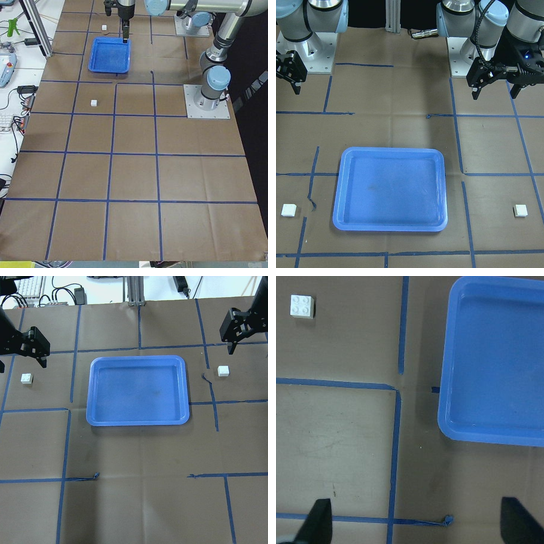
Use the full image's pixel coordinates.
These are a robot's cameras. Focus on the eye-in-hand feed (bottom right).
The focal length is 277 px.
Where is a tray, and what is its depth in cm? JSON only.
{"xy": [520, 358], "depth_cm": 47.2}
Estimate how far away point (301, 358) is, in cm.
47.0
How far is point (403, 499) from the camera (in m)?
0.494
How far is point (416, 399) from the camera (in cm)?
47.9
